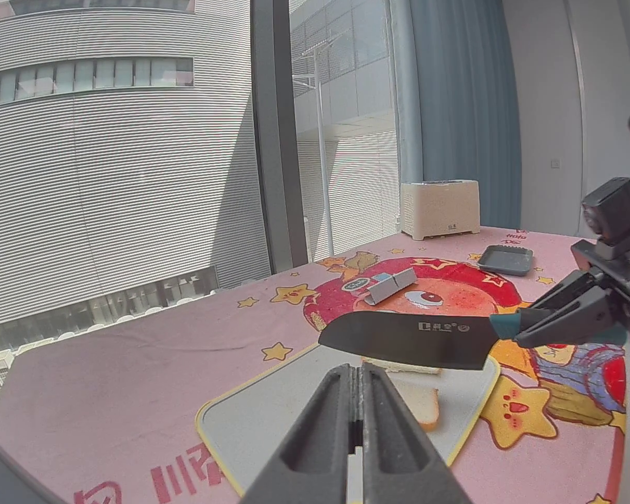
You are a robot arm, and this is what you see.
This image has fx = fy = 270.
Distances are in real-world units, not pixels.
[request] So how far is the spot at column 563, row 56 from the spot at column 179, row 352?
[reply] My estimate is 335.6 centimetres.
[request] So how far is the spot at column 168, row 106 from the spot at column 199, row 403?
[reply] My estimate is 84.6 centimetres.
[request] So how far is the spot at column 238, row 448 from the spot at column 239, row 121?
[reply] My estimate is 94.2 centimetres.
[request] How far back is the spot at column 563, row 56 relative to the spot at column 239, row 121, as seen by the camera?
[reply] The spot at column 563, row 56 is farther by 62.3 centimetres.
[request] Who's farther from the camera here, the spot at column 426, row 91 or the spot at column 199, row 403?
[reply] Farther: the spot at column 426, row 91
